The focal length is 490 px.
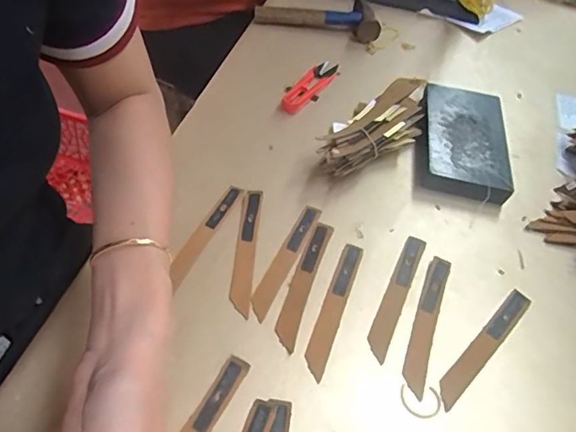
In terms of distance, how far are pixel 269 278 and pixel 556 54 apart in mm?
547

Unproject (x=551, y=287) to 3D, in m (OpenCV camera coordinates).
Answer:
(0.219, 0.061, 0.442)

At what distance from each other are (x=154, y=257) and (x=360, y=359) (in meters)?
0.18

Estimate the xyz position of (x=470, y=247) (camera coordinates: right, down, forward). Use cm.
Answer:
(15.9, 2.9, 46.1)

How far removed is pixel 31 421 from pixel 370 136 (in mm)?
381

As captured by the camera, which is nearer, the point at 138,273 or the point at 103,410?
the point at 103,410

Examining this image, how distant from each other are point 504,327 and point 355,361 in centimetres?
12.9

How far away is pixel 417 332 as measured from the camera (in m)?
0.39

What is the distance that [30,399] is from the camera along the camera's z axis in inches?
12.00

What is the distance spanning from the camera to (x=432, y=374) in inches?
14.56

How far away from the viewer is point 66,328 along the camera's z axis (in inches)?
13.32

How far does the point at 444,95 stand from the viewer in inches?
22.79

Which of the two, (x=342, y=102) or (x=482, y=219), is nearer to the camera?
(x=482, y=219)

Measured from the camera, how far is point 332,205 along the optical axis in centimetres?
46.8

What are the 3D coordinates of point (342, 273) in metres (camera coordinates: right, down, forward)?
(0.043, 0.049, 0.418)

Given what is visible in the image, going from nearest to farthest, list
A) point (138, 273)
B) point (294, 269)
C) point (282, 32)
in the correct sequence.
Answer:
point (138, 273) < point (294, 269) < point (282, 32)

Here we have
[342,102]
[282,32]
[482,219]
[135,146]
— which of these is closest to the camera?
[135,146]

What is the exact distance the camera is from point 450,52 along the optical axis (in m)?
0.69

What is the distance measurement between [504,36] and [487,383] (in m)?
0.54

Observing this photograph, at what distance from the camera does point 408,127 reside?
53.7 cm

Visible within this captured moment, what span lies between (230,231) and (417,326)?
173 mm

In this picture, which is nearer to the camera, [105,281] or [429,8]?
[105,281]

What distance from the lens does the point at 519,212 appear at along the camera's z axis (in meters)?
0.49
